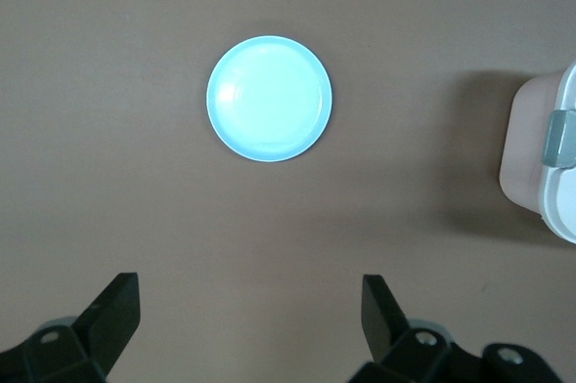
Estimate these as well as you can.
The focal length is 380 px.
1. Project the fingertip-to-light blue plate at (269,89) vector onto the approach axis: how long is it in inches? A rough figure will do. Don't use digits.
seventeen inches
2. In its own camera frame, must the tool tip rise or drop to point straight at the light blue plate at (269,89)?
up
